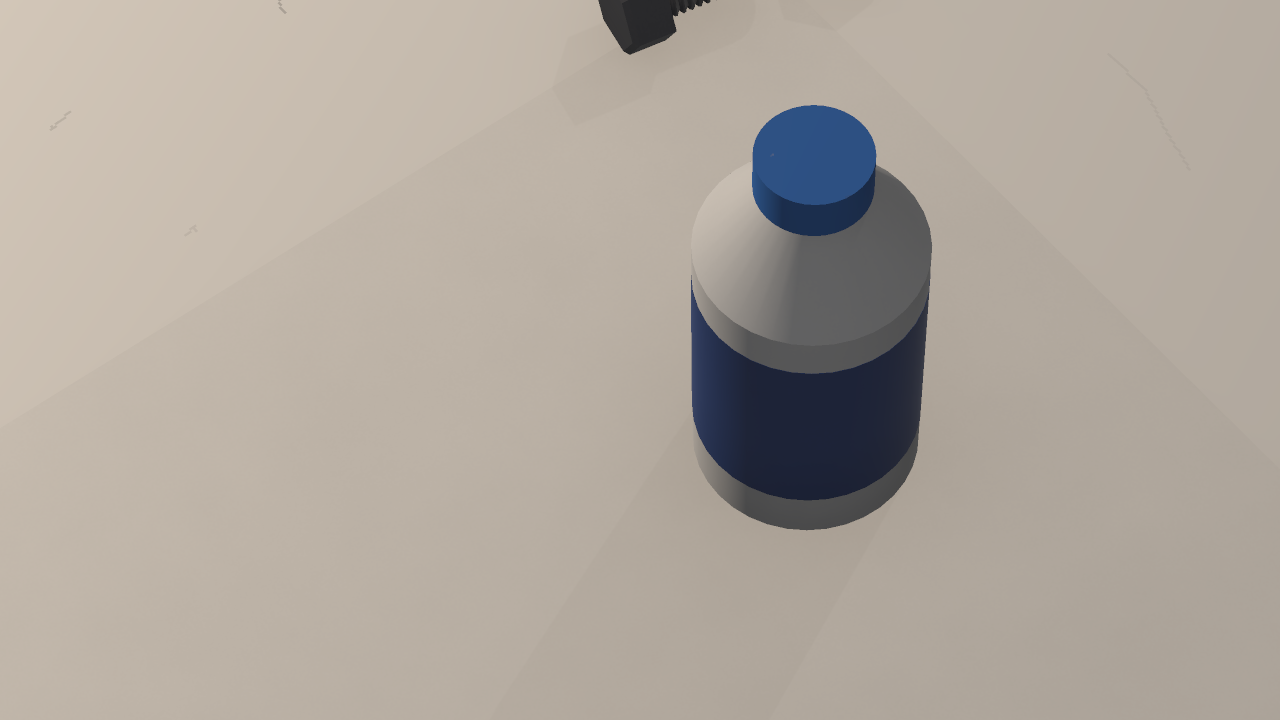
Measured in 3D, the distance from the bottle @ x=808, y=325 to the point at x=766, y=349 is 1.4 cm.
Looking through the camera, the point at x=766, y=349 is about 107.5 cm away.
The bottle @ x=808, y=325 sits 106.7 cm from the camera.
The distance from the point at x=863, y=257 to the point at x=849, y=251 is 0.4 cm.
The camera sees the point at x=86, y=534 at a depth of 114.4 cm.
